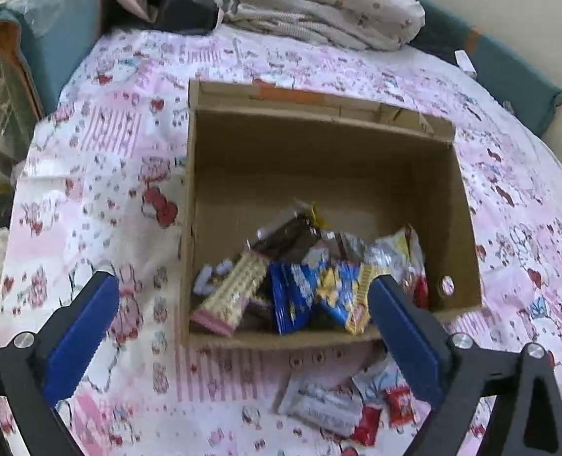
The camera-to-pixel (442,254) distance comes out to 0.318 metres.
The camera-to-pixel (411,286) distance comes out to 0.282 metres.
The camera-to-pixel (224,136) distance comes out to 0.263 metres.
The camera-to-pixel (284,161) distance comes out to 0.319 metres.
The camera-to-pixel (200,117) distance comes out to 0.234 metres.
